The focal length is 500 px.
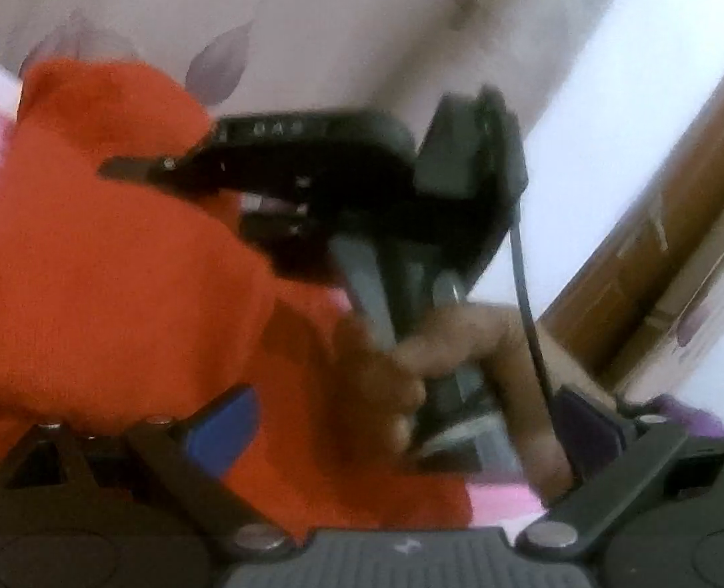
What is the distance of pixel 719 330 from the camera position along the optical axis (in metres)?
1.273

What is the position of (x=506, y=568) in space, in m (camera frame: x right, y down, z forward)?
(0.017, 0.035, 0.054)

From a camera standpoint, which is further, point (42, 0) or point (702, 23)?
point (702, 23)

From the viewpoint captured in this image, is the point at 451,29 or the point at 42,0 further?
the point at 451,29

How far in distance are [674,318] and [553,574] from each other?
139.8 centimetres

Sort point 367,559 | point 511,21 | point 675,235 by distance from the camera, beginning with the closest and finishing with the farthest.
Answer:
point 367,559 → point 511,21 → point 675,235

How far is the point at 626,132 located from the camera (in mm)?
788

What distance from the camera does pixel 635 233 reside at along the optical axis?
1.011 m

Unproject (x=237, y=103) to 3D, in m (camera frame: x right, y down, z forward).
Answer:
(-0.124, -0.184, 0.451)

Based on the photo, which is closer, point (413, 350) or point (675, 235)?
point (413, 350)

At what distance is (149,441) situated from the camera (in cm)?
8.8

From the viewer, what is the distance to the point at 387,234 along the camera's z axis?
21.7cm

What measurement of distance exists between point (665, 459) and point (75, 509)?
9.7 cm

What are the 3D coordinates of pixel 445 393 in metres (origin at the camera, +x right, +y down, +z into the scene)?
(0.034, 0.041, 0.201)

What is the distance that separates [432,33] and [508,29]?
0.089 m

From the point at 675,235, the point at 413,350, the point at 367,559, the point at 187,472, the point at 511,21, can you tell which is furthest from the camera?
the point at 675,235

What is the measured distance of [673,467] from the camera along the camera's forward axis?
74 mm

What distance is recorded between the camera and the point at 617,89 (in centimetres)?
70.6

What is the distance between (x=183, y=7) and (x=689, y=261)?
4.571 ft

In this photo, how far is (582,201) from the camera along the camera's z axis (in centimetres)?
84.3

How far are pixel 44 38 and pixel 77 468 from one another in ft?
1.358

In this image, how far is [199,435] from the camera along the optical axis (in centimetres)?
10.3

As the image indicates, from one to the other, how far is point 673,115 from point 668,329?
61.8 centimetres
